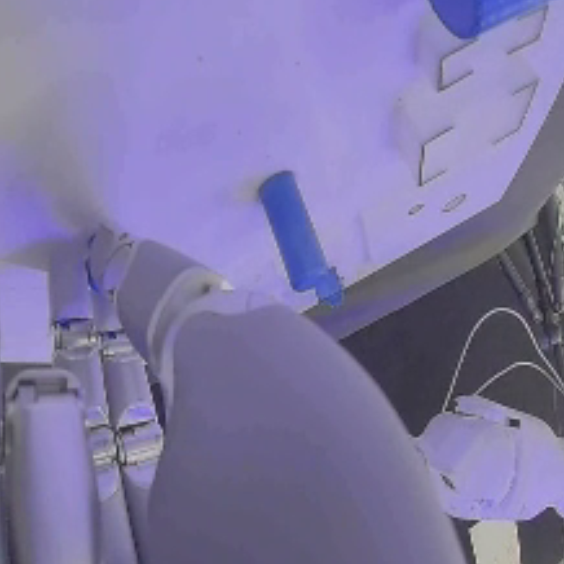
Input: In terms of depth, which comes first from the camera: the surface at (76, 24) or the surface at (267, 65)?
Output: the surface at (76, 24)
Input: In terms of depth, which comes first from the camera: the surface at (262, 265) or the surface at (337, 117)?
Output: the surface at (337, 117)
Input: In terms of depth, which comes first from the camera: the surface at (291, 16) or the surface at (495, 303)?
Output: the surface at (291, 16)
Input: What depth would a depth sensor at the camera report for the surface at (247, 169)?
Output: about 14.7cm
